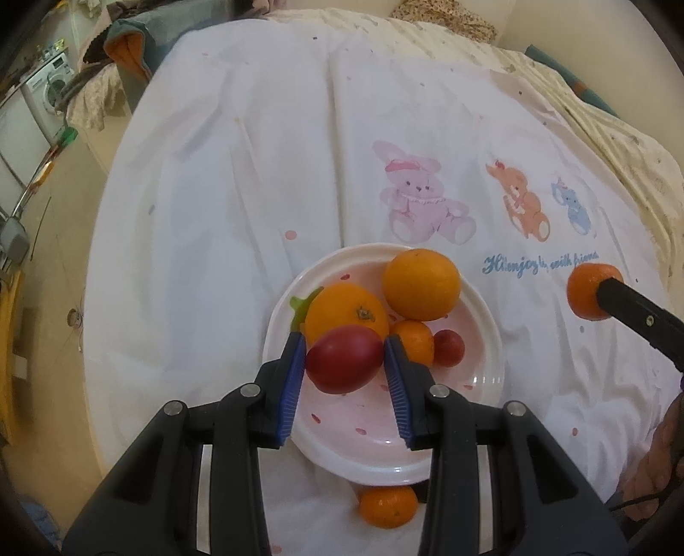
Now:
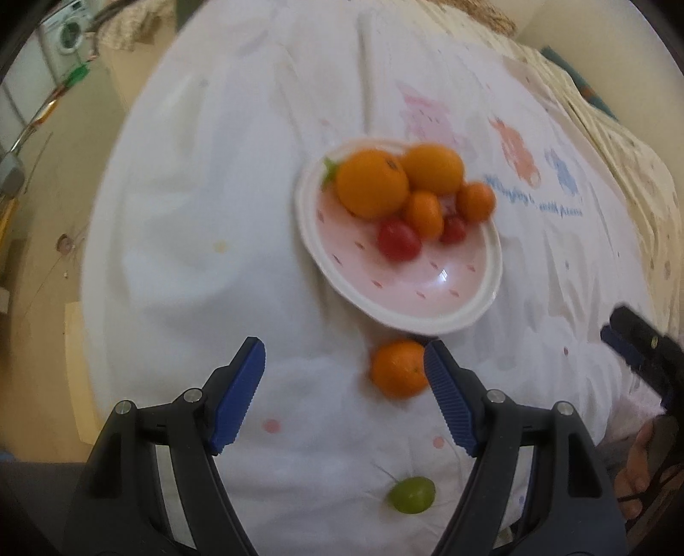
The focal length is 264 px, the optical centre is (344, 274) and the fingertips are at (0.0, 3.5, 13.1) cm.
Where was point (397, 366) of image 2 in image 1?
[384, 507]
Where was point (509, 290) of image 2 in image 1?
[513, 391]
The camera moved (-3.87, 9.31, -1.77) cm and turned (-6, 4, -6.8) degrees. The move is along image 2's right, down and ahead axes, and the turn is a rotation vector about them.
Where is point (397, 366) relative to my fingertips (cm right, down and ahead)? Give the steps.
Match in image 1: (384, 507)
Lens distortion: too large to triangulate
Depth by eye: about 16.3 cm
Right of the camera: about 3.5 cm
Down from the camera: about 6.0 cm
From the fingertips = (right, down, depth) - fingertips = (3.5, 6.0, 16.3) - (0.0, 3.5, 13.1) = (3.5, 2.5, 3.2) cm
Would closing now pinch that exact spot? no
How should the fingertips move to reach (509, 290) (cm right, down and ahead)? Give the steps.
Match in image 1: (513, 391)
Lens distortion: too large to triangulate
Depth by eye: about 23.9 cm
Right of the camera: about 17.5 cm
Down from the camera: about 1.6 cm
From the fingertips = (right, down, depth) - fingertips = (17.5, 1.6, 23.9) - (0.0, 3.5, 13.1) = (17.5, -1.9, 10.8) cm
Would closing now pinch that exact spot? no
